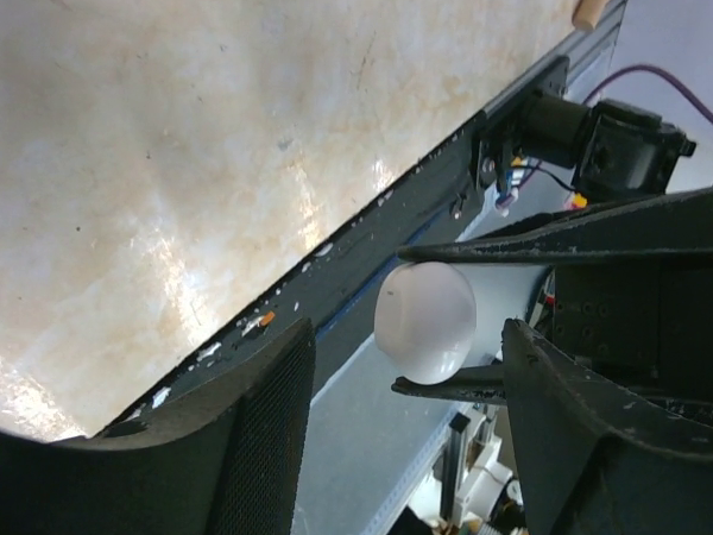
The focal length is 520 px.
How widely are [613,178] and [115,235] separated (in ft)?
1.280

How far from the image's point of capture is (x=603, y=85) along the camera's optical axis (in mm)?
705

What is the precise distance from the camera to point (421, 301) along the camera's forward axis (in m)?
0.156

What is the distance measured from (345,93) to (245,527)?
23.9cm

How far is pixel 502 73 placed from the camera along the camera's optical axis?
1.415 ft

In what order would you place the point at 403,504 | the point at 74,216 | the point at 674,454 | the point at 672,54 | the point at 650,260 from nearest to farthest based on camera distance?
the point at 674,454, the point at 650,260, the point at 74,216, the point at 672,54, the point at 403,504

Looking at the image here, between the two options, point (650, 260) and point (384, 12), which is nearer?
point (650, 260)

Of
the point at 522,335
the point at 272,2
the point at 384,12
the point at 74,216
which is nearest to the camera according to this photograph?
the point at 522,335

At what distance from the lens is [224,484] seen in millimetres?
76

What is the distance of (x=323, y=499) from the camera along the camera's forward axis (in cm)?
49.4

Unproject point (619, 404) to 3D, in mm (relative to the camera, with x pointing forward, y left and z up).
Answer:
(82, -44, -23)

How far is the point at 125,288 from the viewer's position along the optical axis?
0.224 metres

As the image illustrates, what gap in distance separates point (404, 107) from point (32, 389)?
0.824ft

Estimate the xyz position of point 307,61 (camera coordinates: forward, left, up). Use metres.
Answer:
(0.251, 0.023, 0.100)

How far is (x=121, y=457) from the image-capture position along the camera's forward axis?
0.050m

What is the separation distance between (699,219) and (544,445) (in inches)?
3.67

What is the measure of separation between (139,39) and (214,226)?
0.088m

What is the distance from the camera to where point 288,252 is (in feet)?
0.993

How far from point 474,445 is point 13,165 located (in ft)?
3.065

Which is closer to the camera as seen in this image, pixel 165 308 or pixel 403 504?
pixel 165 308

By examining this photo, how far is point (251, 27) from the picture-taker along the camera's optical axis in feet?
0.714

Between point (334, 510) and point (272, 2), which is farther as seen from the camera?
point (334, 510)

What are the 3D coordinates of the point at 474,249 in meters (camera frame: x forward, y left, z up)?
(0.169, -0.040, 0.006)
